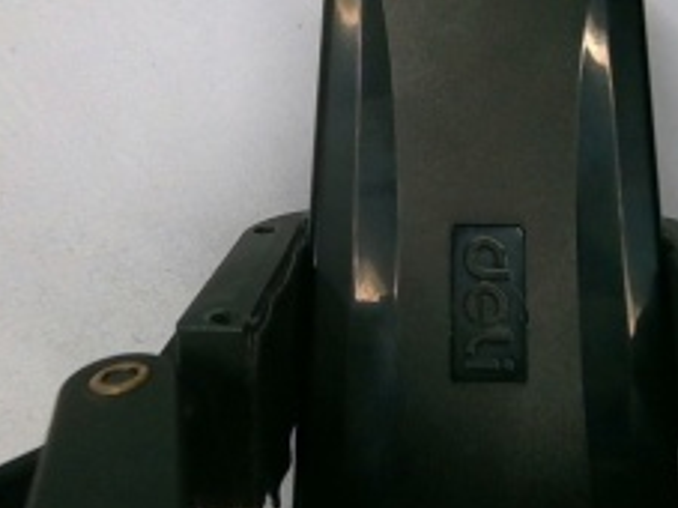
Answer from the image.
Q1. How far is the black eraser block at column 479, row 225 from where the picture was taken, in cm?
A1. 7.5 cm.

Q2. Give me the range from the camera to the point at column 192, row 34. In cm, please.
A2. 13.0 cm.

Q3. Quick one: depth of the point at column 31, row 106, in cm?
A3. 13.0 cm.

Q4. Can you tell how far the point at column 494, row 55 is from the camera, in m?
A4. 0.077 m.

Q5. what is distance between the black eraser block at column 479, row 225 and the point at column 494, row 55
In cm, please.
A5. 2.1 cm.

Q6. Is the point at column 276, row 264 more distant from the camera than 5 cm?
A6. Yes.

